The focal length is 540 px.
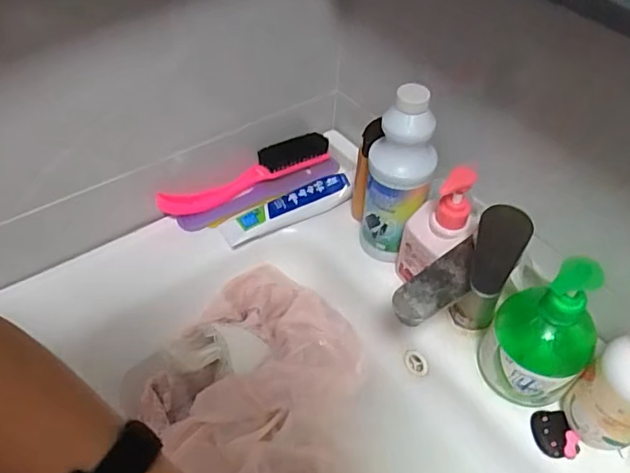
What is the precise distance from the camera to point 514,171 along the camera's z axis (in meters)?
0.518

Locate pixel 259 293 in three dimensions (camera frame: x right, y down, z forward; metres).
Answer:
(-0.063, 0.065, 0.619)

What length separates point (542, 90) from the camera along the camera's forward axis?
0.493 metres

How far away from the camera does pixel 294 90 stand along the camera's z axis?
0.631 meters

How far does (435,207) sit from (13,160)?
0.389 meters

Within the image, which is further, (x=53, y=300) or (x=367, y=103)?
(x=367, y=103)

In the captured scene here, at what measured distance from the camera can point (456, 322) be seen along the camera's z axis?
54.7 centimetres

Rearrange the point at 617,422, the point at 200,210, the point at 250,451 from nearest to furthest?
1. the point at 617,422
2. the point at 250,451
3. the point at 200,210

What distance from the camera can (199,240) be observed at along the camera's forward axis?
0.613 metres

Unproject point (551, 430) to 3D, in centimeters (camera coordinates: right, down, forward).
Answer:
(21.0, 17.2, 48.1)

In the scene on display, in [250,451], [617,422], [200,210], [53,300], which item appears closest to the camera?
[617,422]

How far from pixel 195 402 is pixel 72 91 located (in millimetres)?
310

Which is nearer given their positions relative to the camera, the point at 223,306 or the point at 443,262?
the point at 443,262

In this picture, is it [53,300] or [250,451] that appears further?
[53,300]

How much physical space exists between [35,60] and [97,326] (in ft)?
0.881

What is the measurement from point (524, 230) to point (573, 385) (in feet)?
0.473

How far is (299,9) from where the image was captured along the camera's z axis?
0.511 m

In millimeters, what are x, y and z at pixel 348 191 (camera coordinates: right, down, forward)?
(39, -53, 638)

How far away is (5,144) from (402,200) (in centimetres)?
36.6

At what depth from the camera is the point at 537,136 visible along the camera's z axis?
504mm

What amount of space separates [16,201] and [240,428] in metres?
0.298

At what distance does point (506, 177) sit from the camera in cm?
52.2

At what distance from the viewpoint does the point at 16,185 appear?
500 millimetres
